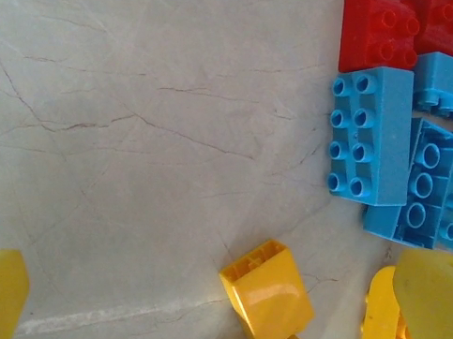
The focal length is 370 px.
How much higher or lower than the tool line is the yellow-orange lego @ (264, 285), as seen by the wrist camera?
2.4 inches down
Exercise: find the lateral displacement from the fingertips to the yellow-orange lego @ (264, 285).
1.0 inches to the right
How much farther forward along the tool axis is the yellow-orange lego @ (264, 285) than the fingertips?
1.8 inches
